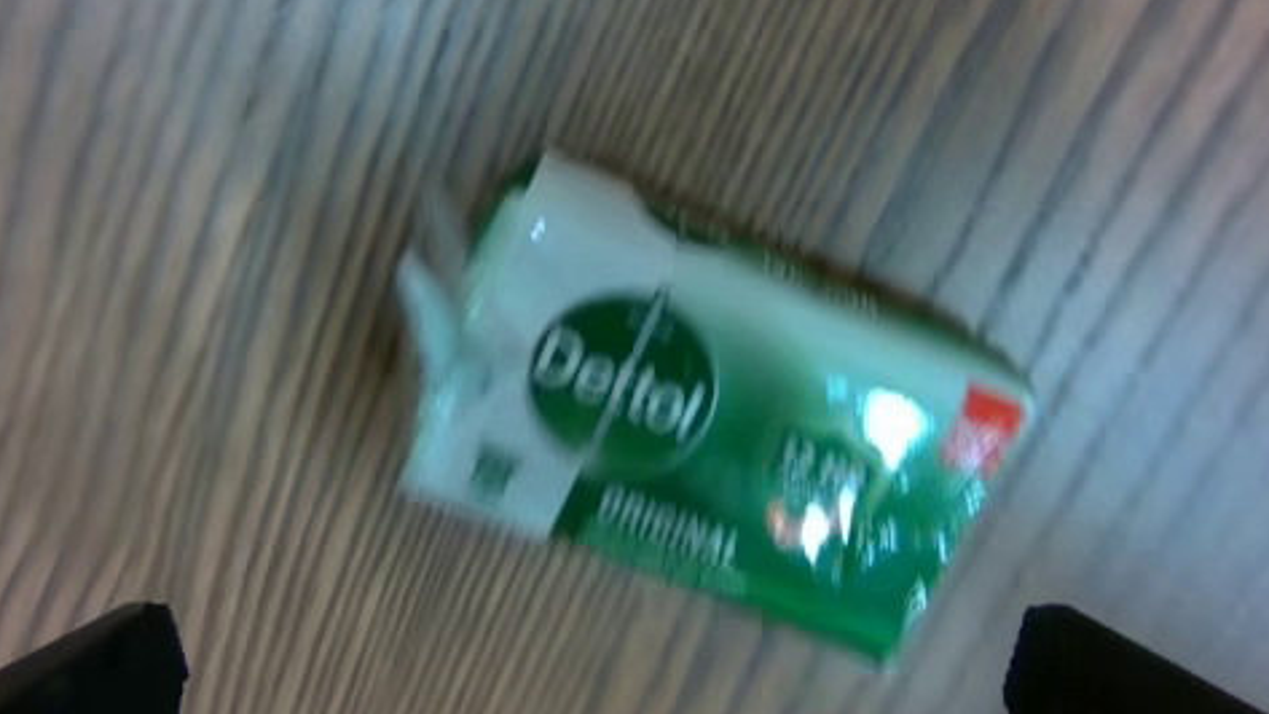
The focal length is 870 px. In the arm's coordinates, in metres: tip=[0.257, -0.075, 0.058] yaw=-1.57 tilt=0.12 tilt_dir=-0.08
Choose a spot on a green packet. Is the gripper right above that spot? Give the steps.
Green packet: at (706, 412)
Going straight down, the gripper lands at: (580, 485)
Gap right in the picture ≈ 0.019 m
Gap up in the picture ≈ 0.012 m
Picture right, in the arm's axes = (cos(yaw), sin(yaw)) = (cos(-1.57), sin(-1.57)) = (0.001, -1.000)
Picture up, in the arm's axes = (-sin(yaw), cos(yaw)) = (1.000, 0.001)
Move = gap right × picture right + gap up × picture up = 0.019 × (0.001, -1.000) + 0.012 × (1.000, 0.001) = (0.012, -0.019) m
Goal = tip + move = (0.257, -0.075) + (0.012, -0.019) = (0.269, -0.094) m
Distance to move = √(0.012² + (-0.019)²) = 0.022 m
Lined up (within 0.02 m)? 0.022 ≥ 0.02, so no
